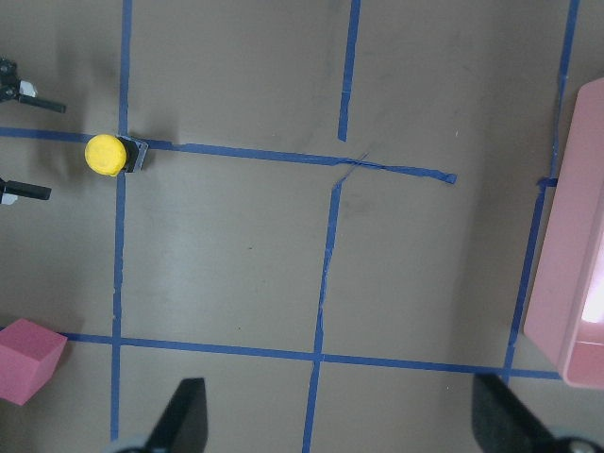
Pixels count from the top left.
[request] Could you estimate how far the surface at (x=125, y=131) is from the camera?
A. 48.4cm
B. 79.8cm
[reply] A.
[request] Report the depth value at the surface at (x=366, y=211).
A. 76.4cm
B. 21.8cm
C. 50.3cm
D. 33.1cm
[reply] C.
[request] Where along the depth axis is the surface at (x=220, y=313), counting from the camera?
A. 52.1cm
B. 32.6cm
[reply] A.
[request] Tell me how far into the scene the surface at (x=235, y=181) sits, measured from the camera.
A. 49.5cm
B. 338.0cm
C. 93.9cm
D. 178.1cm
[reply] A.
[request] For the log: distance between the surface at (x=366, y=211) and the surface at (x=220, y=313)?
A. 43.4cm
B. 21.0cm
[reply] B.
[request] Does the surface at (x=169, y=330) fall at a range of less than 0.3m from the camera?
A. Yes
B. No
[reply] B.
